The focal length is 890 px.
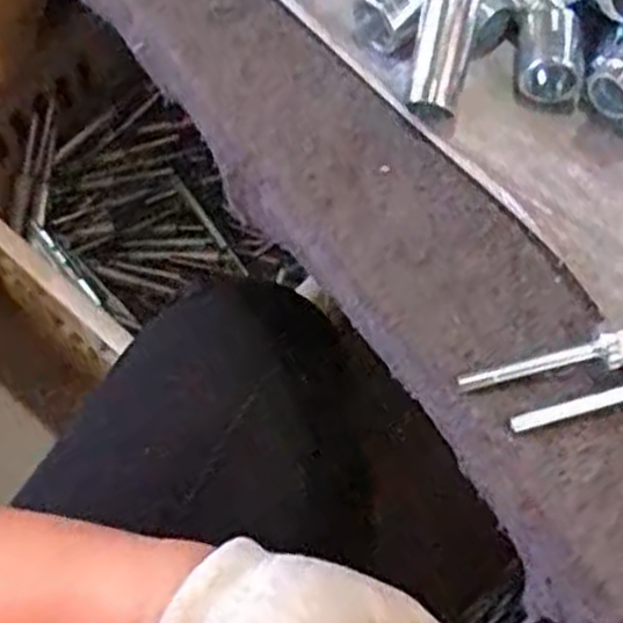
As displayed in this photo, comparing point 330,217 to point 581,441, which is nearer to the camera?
point 581,441

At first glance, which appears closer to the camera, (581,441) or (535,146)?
(581,441)

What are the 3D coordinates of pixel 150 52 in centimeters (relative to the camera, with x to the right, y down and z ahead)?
(-8.1, -13.0, 45.1)

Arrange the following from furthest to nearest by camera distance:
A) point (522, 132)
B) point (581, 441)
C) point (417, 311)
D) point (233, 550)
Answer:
point (522, 132) → point (417, 311) → point (581, 441) → point (233, 550)

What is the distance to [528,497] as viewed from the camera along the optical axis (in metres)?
0.33

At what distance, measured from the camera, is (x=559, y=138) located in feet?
1.34

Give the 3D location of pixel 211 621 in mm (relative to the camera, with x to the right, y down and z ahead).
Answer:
(-27, 86, 247)

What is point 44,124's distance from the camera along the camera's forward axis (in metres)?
0.84

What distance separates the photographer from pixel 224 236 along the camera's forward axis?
86.7cm

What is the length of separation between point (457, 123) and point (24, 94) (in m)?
0.52

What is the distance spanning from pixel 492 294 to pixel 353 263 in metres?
0.06

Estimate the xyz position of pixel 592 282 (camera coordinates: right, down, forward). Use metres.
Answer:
(0.119, -0.012, 0.371)

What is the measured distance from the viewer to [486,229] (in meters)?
0.38

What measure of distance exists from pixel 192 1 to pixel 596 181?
0.22 m

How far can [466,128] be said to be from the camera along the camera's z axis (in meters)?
0.41

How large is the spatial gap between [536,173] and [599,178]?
1.13 inches

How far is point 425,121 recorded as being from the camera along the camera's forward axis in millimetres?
401

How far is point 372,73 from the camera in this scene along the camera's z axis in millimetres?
421

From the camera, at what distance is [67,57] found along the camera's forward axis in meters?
0.82

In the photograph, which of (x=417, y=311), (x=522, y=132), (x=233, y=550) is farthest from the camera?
(x=522, y=132)

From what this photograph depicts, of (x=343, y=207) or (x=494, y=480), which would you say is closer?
(x=494, y=480)

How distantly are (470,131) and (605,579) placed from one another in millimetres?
203

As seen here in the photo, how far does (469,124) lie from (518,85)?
0.104ft
